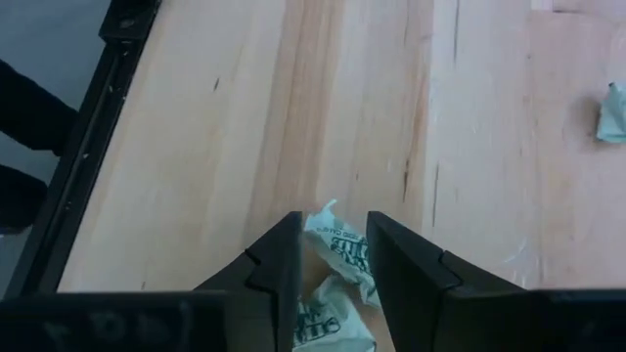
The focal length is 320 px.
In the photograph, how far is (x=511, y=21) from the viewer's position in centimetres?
15.2

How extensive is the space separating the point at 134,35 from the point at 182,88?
1.64 inches

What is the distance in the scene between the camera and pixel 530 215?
0.410 ft

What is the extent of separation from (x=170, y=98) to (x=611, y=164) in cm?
19.3

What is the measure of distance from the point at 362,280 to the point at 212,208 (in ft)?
0.218

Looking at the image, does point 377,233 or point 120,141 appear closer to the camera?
point 377,233

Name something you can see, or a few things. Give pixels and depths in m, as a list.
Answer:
- crinkly wrapper [336, 284]: 0.116 m

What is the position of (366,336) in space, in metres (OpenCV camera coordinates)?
(0.019, 0.057, 0.110)

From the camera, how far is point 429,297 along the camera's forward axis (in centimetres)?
6.6

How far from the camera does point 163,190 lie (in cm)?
13.7

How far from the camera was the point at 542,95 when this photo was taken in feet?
0.459

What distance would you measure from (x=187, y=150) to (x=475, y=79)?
0.134 m

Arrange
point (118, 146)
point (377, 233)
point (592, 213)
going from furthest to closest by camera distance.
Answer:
point (118, 146), point (592, 213), point (377, 233)

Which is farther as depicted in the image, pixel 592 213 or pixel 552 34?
pixel 552 34

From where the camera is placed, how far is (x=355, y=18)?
0.158 m

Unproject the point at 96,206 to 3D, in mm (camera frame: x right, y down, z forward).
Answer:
(-92, 14, 136)

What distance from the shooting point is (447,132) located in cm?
13.7

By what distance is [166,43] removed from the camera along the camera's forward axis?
16.0cm
